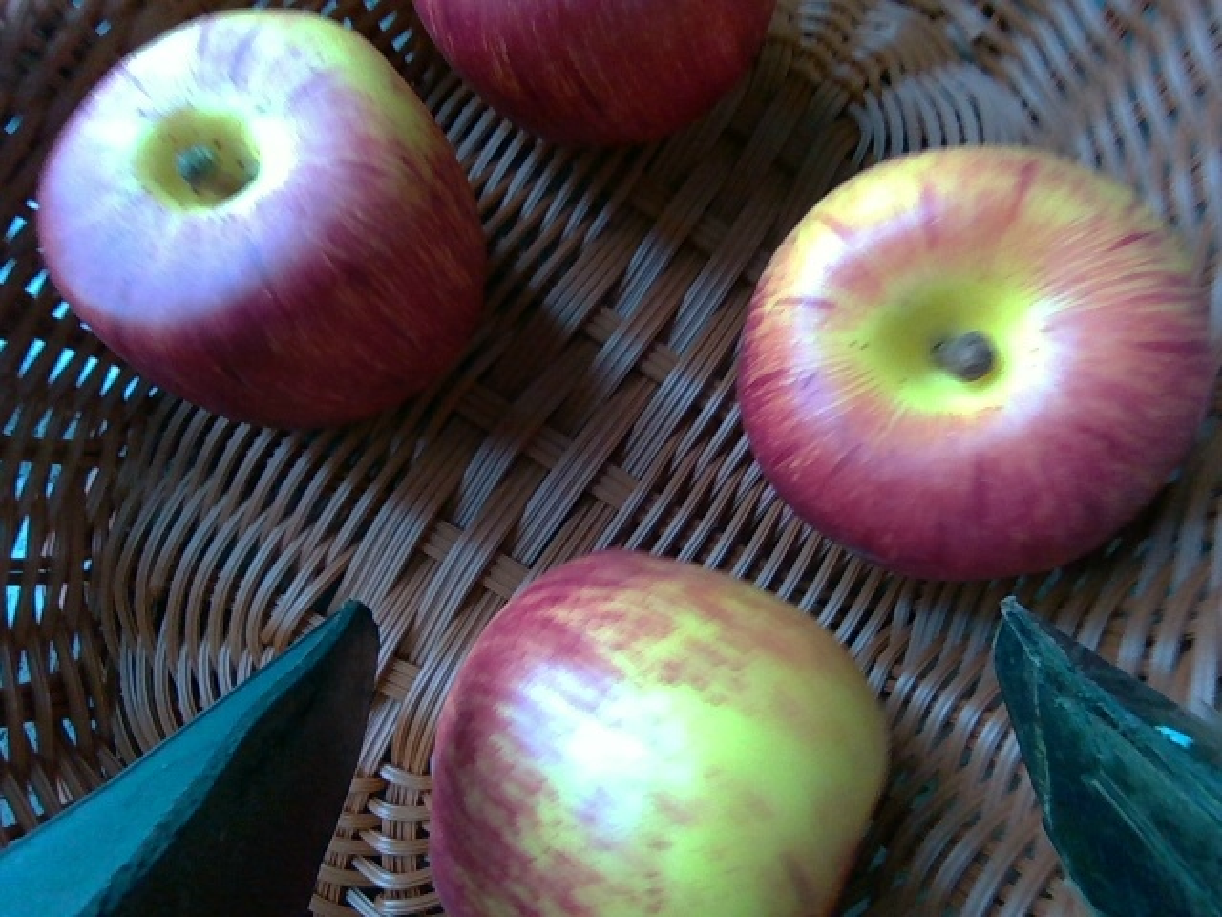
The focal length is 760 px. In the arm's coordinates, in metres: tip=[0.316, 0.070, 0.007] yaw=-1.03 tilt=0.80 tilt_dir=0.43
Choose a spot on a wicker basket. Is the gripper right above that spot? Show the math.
Wicker basket: at (180, 539)
Going straight down, the gripper lands at: (676, 629)
Gap right in the picture ~ -0.093 m
Gap up in the picture ~ 0.021 m
Picture right, in the arm's axes = (cos(yaw), sin(yaw)) = (cos(-1.03), sin(-1.03)) = (0.515, -0.857)
Picture up, in the arm's axes = (-sin(yaw), cos(yaw)) = (0.857, 0.515)
Move = gap right * picture right + gap up * picture up = -0.093 * (0.515, -0.857) + 0.021 * (0.857, 0.515) = (-0.030, 0.091) m
Goal = tip + move = (0.316, 0.070) + (-0.030, 0.091) = (0.286, 0.161) m
Distance to move = sqrt((-0.030)**2 + 0.091**2) = 0.096 m
Lined up (within 0.02 m)? 0.096 >= 0.02, so no
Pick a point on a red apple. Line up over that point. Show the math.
Red apple: at (978, 363)
Going straight down, the gripper lands at: (676, 629)
Gap right in the picture ~ 0.043 m
Gap up in the picture ~ 0.038 m
Picture right, in the arm's axes = (cos(yaw), sin(yaw)) = (cos(-1.03), sin(-1.03)) = (0.515, -0.857)
Picture up, in the arm's axes = (-sin(yaw), cos(yaw)) = (0.857, 0.515)
Move = gap right * picture right + gap up * picture up = 0.043 * (0.515, -0.857) + 0.038 * (0.857, 0.515) = (0.055, -0.017) m
Goal = tip + move = (0.316, 0.070) + (0.055, -0.017) = (0.371, 0.053) m
Distance to move = sqrt(0.055**2 + (-0.017)**2) = 0.058 m
Lined up before moving (within 0.02 m)? 0.058 >= 0.02, so no
